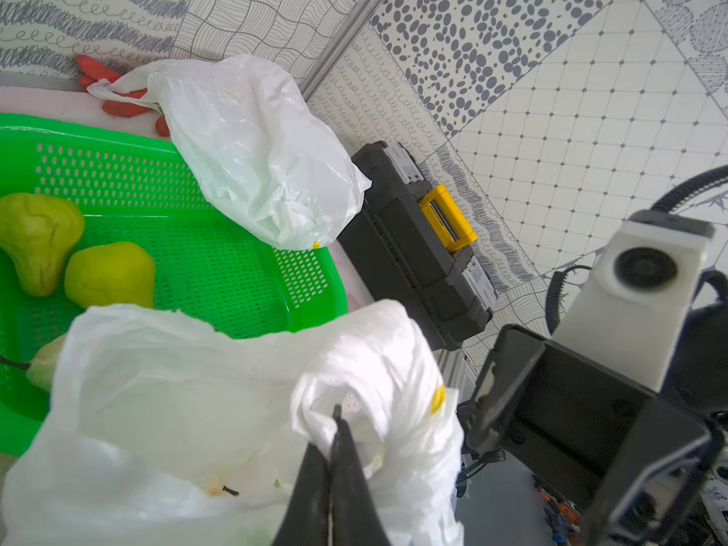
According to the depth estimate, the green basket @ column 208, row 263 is 40.7 cm from the camera.
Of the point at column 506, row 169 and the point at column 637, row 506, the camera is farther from the point at column 506, row 169.
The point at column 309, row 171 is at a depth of 42.0 cm.
